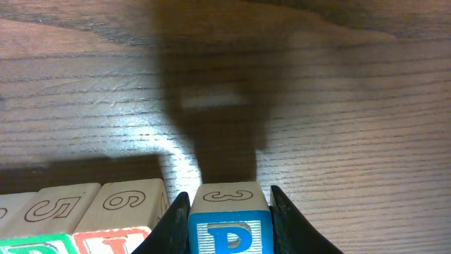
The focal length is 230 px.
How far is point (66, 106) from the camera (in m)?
0.096
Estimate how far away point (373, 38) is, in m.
0.094
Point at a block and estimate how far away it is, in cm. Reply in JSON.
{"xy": [229, 219], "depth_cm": 8.2}
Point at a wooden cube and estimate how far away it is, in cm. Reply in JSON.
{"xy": [36, 233], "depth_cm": 8.6}
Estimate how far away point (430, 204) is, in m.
0.133
